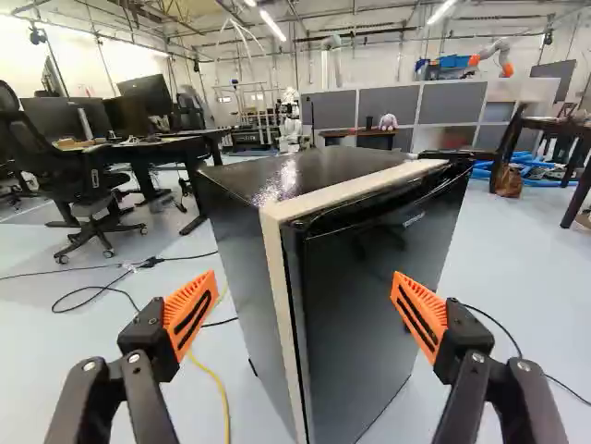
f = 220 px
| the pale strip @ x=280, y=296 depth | 32.6 cm |
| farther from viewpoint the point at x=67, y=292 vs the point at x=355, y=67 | the point at x=355, y=67 |
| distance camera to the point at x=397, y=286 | 17.4 cm |
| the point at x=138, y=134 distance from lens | 177.4 cm |
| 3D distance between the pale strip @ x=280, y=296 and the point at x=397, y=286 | 19.4 cm |
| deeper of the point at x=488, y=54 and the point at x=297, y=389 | the point at x=488, y=54 |
